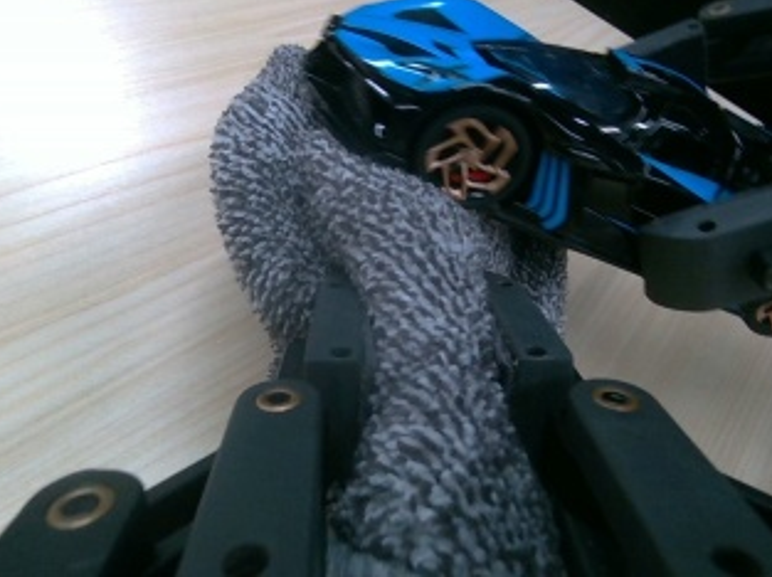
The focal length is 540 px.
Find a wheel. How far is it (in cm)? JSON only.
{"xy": [474, 151], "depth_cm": 10.4}
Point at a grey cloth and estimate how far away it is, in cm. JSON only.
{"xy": [440, 509], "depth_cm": 5.5}
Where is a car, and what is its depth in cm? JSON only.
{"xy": [573, 139], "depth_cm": 10.2}
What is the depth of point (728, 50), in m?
0.147
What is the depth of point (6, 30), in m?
0.220
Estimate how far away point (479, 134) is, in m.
0.103
